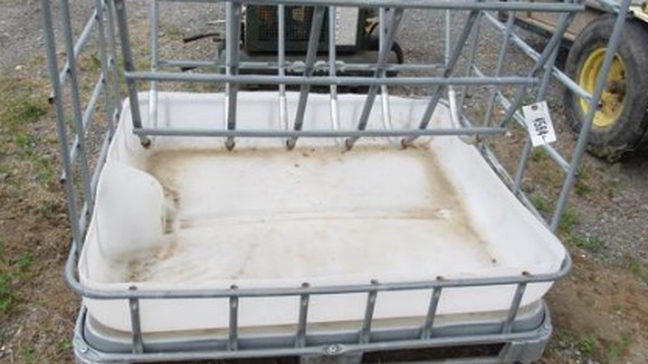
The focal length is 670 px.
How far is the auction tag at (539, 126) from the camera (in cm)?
212.5
